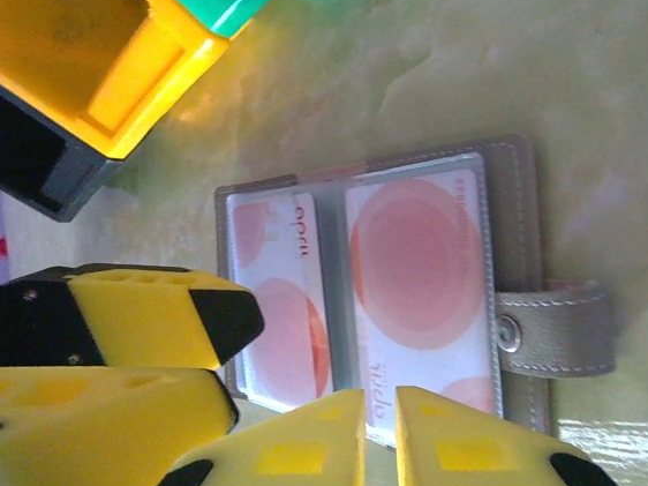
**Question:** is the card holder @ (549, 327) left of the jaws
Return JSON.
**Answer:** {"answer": false}

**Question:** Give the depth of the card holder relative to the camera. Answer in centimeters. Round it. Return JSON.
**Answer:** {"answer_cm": 11}

